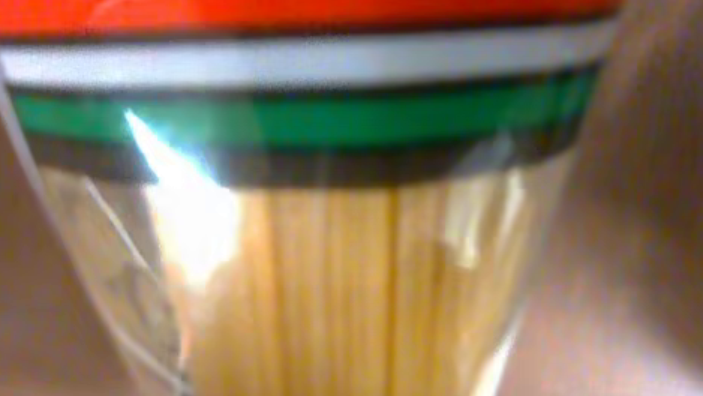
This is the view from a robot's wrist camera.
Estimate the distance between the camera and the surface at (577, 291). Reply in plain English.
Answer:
Close to 32.2 cm.
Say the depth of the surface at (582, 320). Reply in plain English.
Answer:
I'd estimate 32.2 cm.
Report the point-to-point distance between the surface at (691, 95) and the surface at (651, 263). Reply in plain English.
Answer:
10.9 cm or so.
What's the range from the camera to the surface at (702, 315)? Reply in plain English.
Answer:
About 30.8 cm.
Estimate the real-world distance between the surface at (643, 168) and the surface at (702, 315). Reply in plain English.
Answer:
Around 9.9 cm, point to point.
